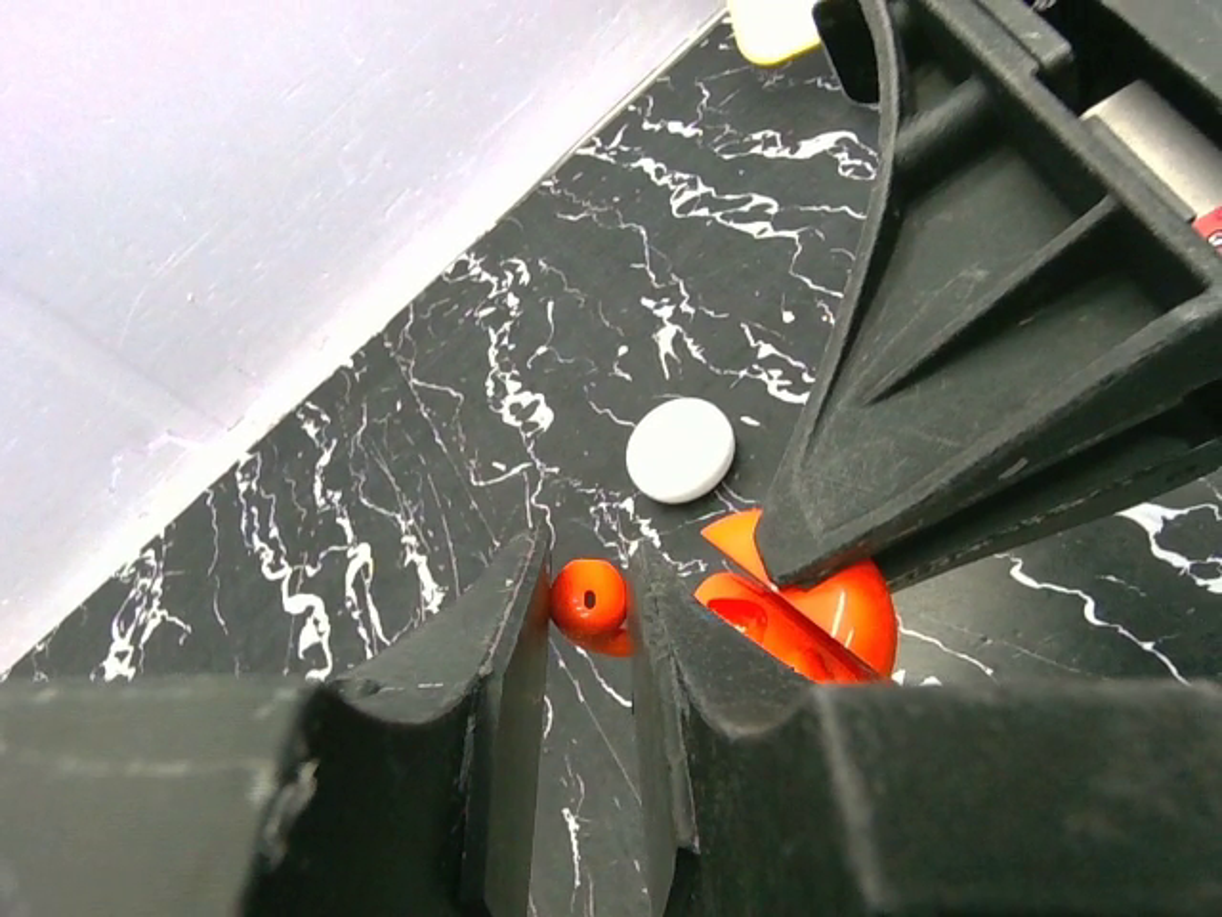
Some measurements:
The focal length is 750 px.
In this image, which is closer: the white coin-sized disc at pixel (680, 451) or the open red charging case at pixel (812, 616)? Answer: The open red charging case is nearer the lens.
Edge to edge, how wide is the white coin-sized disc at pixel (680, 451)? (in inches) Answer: It's about 2.0 in across.
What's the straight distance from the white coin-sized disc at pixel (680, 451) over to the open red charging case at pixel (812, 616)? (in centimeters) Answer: About 19.9 cm apart.
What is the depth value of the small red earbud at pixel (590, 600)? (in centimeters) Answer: That's 14.3 cm.
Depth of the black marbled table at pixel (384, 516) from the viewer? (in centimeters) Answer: The camera is 43.2 cm from the black marbled table at pixel (384, 516).
